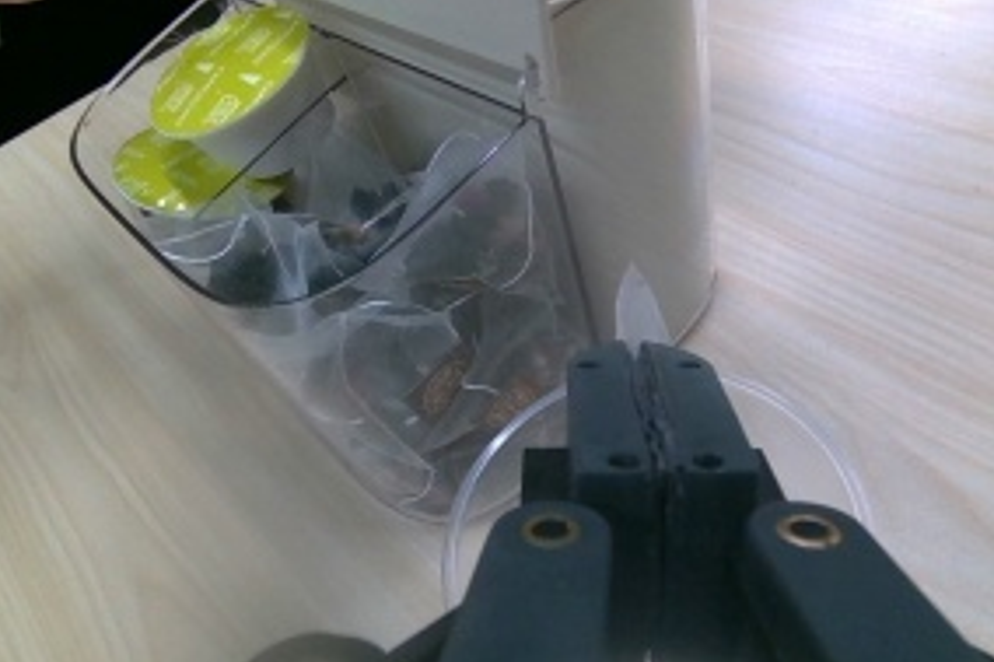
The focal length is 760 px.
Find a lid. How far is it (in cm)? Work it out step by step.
Position in the image: (239, 57)
Opposite edges: (151, 121), (303, 20)
Size in pixels = √((303 - 151)² + (121 - 20)²) = 182 px
Real size ≈ 5.2 cm
Depth = focal length × real size / size in pixels = 760 × 5.2 / 182 = 21.7 cm
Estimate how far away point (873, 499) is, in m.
0.22
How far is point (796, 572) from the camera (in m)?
0.07
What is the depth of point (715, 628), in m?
0.08
